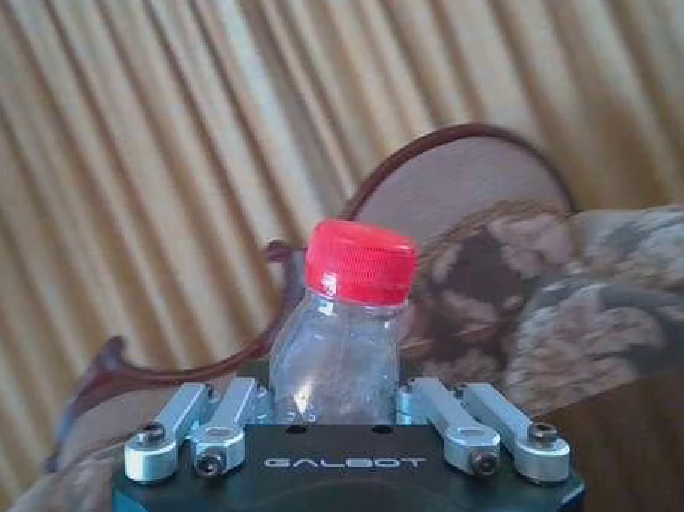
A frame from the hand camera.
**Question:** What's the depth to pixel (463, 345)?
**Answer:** I'd say 134.6cm.

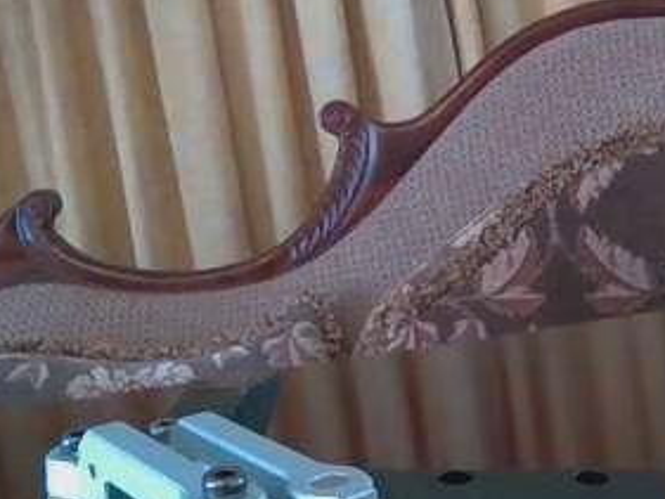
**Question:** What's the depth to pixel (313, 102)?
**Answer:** I'd say 213.8cm.

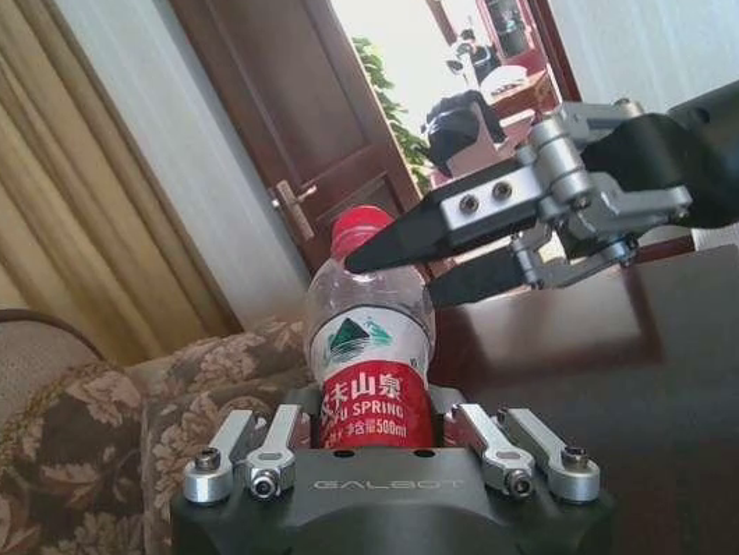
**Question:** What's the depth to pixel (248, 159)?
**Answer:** I'd say 197.5cm.

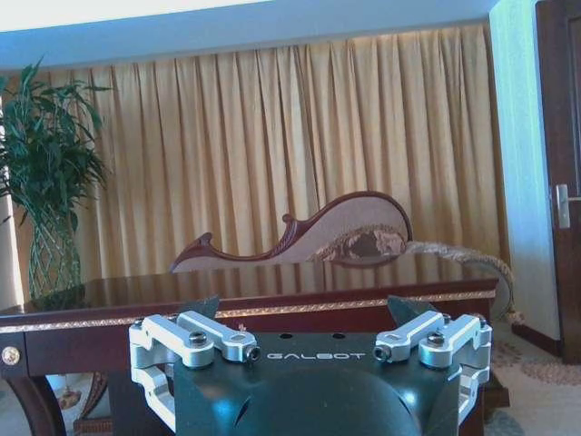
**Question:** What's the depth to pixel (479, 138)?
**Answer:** I'd say 282.0cm.

